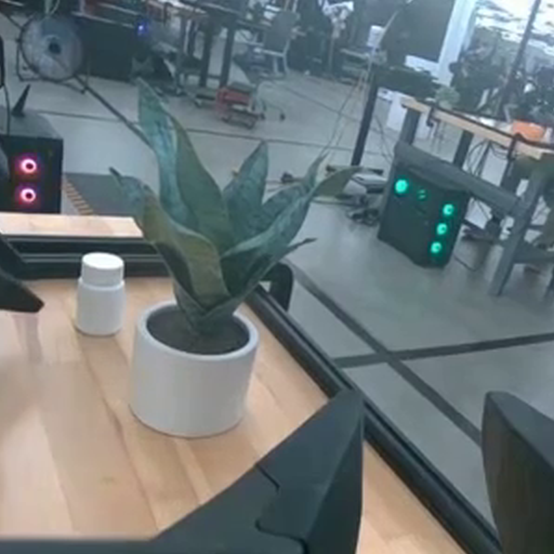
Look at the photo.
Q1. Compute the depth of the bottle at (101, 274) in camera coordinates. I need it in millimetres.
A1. 540

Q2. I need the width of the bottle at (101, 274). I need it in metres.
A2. 0.040

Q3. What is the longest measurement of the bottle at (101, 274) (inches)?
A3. 3.0

